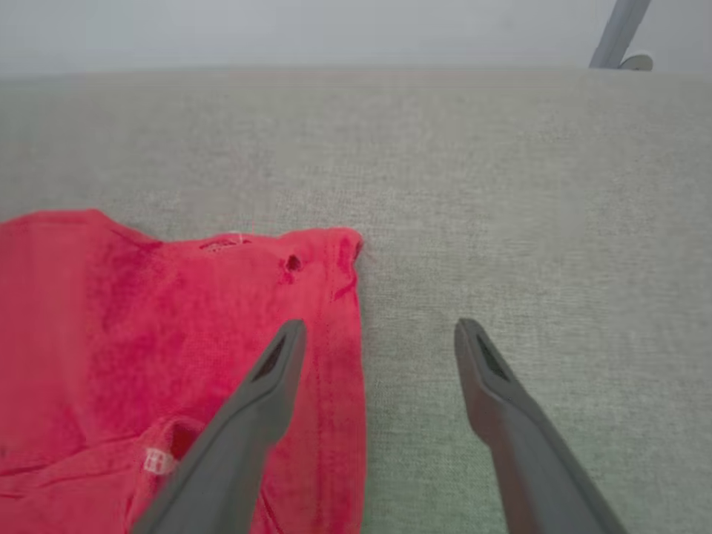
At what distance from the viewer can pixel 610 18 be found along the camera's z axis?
392mm

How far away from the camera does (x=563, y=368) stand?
0.149 metres

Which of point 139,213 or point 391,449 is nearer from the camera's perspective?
point 391,449

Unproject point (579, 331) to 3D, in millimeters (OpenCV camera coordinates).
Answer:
(100, 29, 157)

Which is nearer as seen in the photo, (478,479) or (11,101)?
(478,479)

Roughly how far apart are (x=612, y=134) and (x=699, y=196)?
2.42 inches

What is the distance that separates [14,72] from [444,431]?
25.75 inches

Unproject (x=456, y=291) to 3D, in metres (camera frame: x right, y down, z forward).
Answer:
(0.047, 0.011, 0.170)

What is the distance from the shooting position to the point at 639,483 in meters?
0.126

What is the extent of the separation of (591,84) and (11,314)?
37.1cm

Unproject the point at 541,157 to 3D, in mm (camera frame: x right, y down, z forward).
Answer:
(110, -65, 217)

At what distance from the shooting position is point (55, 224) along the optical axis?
16.9 centimetres

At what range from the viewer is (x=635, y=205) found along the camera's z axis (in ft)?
0.637

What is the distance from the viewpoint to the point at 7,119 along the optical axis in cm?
28.0

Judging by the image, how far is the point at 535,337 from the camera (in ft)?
0.515

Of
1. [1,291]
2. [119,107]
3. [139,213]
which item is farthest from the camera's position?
[119,107]

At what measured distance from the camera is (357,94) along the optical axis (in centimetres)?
26.3

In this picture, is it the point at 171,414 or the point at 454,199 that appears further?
the point at 454,199

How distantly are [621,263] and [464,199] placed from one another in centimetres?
8.4

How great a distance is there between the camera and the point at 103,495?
12.4 cm

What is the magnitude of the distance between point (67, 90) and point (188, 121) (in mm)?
130

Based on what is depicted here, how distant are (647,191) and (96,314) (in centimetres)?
28.2

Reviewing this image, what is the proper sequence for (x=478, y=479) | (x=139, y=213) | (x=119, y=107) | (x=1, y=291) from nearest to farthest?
(x=478, y=479)
(x=1, y=291)
(x=139, y=213)
(x=119, y=107)
